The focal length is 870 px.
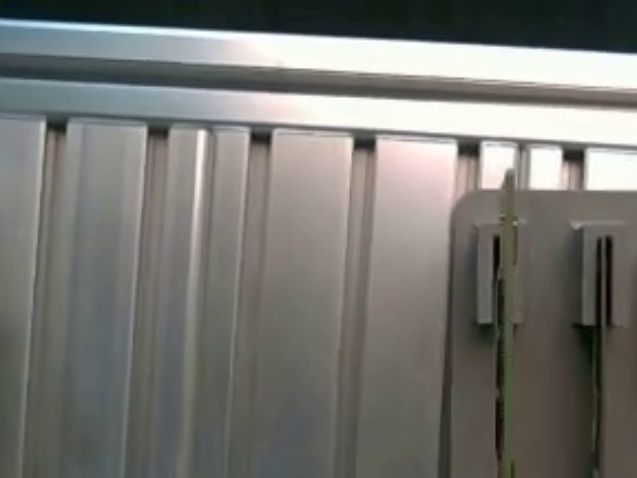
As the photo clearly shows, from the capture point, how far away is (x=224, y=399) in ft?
1.110

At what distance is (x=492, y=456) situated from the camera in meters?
0.312

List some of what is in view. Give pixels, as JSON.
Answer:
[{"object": "ram", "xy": [505, 414]}]

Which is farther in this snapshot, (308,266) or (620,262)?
(308,266)

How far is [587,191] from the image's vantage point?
31.6 centimetres

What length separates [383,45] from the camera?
339mm

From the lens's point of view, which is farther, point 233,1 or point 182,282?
point 233,1

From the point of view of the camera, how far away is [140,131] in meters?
0.352

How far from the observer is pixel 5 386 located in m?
0.353

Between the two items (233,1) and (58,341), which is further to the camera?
(233,1)

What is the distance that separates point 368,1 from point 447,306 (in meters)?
0.952

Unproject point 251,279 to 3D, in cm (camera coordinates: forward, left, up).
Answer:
(34.2, 2.5, -1.6)

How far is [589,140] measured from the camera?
32.3cm

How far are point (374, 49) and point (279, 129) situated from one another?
48 millimetres

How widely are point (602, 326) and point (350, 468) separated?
111mm

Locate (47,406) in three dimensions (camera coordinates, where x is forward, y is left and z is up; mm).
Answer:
(349, 102, -64)

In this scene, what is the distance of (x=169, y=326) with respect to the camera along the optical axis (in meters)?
0.344

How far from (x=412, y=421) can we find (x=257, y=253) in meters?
0.087
